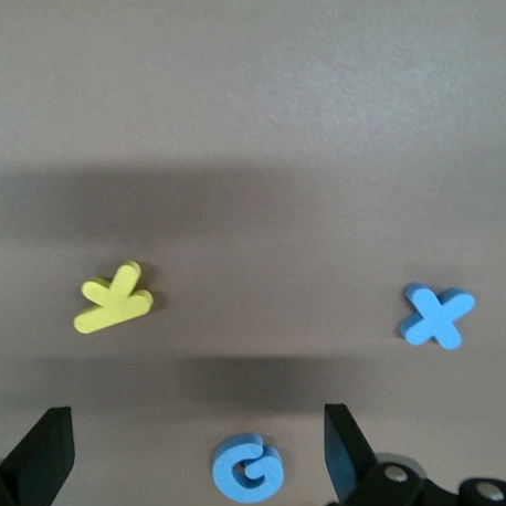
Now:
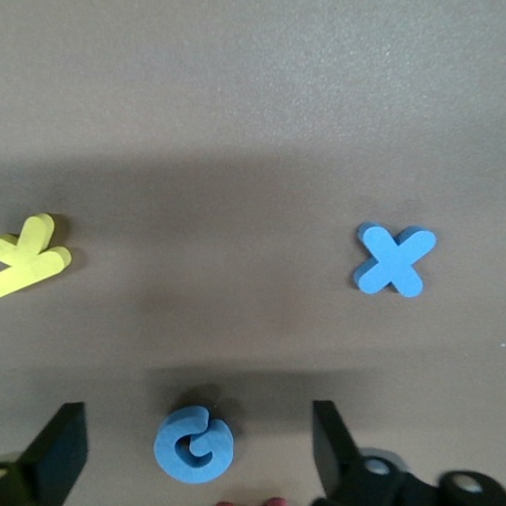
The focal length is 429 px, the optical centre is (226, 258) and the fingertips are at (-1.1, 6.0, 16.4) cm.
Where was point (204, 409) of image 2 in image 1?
[258, 437]
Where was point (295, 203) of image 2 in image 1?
[353, 263]
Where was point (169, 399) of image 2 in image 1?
[229, 426]
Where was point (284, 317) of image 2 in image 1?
[335, 359]
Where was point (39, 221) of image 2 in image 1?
[131, 269]
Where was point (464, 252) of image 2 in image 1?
[497, 312]
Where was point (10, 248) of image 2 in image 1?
[103, 291]
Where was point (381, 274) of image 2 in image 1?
[425, 328]
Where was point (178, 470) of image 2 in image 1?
[233, 490]
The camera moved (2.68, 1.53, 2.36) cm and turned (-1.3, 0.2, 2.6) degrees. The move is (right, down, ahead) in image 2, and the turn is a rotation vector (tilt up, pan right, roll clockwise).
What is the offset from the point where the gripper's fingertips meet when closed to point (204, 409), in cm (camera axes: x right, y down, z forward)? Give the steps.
Match in image 1: (258, 437)
Lens distortion: small
Without the rotation = (258, 437) rotated by (1.3, -0.2, -2.6) degrees = (264, 424)
Disparity in x = 264 - 204 = 60 px
Pixels from centre = 264 - 226 = 38 px
Depth = (focal length * move right - pixels from centre * move ahead) / disparity = (429 * 2.68 - 38 * 2.36) / 60 = (1149.72 - 89.68) / 60 = 1060.04 / 60 = 17.7 cm
Right of the camera = (x - centre x) * depth / focal length = (204 - 226) * 17.7 / 429 = -0.9 cm
Down from the camera = (y - centre y) * depth / focal length = (409 - 258) * 17.7 / 429 = 6.2 cm
From the fingertips = (right, down, depth) - fingertips = (-0.9, 6.2, 17.7) - (-1.1, 6.0, 16.4) = (0.2, 0.2, 1.3) cm
Between the fingers? maybe
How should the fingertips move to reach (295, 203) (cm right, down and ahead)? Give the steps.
Match in image 1: (353, 263)
Lens distortion: small
Without the rotation = (353, 263) rotated by (1.3, -0.2, -2.6) degrees = (351, 248)
Disparity in x = 351 - 295 = 56 px
Pixels from centre = 351 - 226 = 125 px
Depth = (focal length * move right - pixels from centre * move ahead) / disparity = (429 * 2.68 - 125 * 2.36) / 56 = (1149.72 - 295) / 56 = 854.72 / 56 = 15.3 cm
Right of the camera = (x - centre x) * depth / focal length = (295 - 226) * 15.3 / 429 = 2.5 cm
Down from the camera = (y - centre y) * depth / focal length = (203 - 258) * 15.3 / 429 = -2.0 cm
From the fingertips = (right, down, depth) - fingertips = (2.5, -2.0, 15.3) - (-1.1, 6.0, 16.4) = (3.6, -8.0, -1.1) cm
Between the fingers? no
